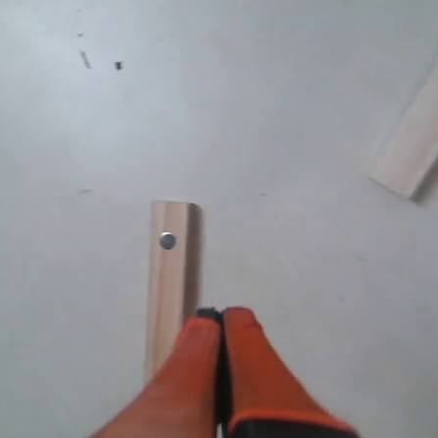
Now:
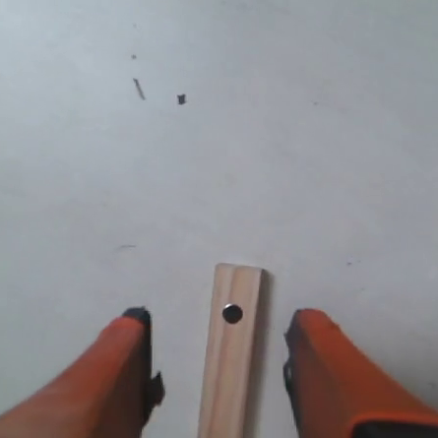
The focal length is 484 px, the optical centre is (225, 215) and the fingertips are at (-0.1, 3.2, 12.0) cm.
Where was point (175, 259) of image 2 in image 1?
[121, 199]
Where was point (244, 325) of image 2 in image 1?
[178, 250]
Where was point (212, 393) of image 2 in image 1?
[154, 310]
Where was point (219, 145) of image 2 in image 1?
[151, 101]
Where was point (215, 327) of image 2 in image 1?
[154, 254]
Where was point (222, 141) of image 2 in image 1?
[153, 97]
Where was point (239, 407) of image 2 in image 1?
[176, 321]
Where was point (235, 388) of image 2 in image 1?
[172, 304]
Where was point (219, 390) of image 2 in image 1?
[160, 308]
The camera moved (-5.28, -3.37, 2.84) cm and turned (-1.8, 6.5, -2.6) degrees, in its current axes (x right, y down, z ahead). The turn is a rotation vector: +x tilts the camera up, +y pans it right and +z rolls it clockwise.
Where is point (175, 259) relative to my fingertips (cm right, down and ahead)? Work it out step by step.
Same point in image 1: (121, 199)
Lens distortion: small
Corrected for the turn = (121, 199) rotated by (1.8, -6.5, 2.6) degrees = (63, 177)
Shift in x = 63 - 175 = -112 px
Pixels from centre = 63 - 225 = -162 px
Depth = (focal length * move right - pixels from centre * move ahead) / shift = (484 * (-5.28) - (-162) * 2.84) / (-112) = (-2555.52 - (-460.08)) / (-112) = -2095.44 / (-112) = 18.7 cm
Right of the camera = (x - centre x) * depth / focal length = (175 - 225) * 18.7 / 484 = -1.9 cm
Down from the camera = (y - centre y) * depth / focal length = (259 - 215) * 18.7 / 484 = 1.7 cm
From the fingertips = (right, down, depth) - fingertips = (-1.9, 1.7, 18.7) - (-0.1, 3.2, 12.0) = (-1.8, -1.5, 6.7) cm
Is that point where the fingertips would close? no
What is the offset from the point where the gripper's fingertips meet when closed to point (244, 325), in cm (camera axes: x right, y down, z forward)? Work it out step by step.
Same point in image 1: (178, 250)
Lens distortion: small
Corrected for the turn = (178, 250) rotated by (1.8, -6.5, 2.6) degrees = (121, 232)
Shift in x = 121 - 244 = -123 px
Pixels from centre = 121 - 225 = -104 px
Depth = (focal length * move right - pixels from centre * move ahead) / shift = (484 * (-5.28) - (-104) * 2.84) / (-123) = (-2555.52 - (-295.36)) / (-123) = -2260.16 / (-123) = 18.4 cm
Right of the camera = (x - centre x) * depth / focal length = (244 - 225) * 18.4 / 484 = 0.7 cm
Down from the camera = (y - centre y) * depth / focal length = (325 - 215) * 18.4 / 484 = 4.2 cm
From the fingertips = (right, down, depth) - fingertips = (0.7, 4.2, 18.4) - (-0.1, 3.2, 12.0) = (0.8, 1.0, 6.4) cm
Is that point where the fingertips would close? no
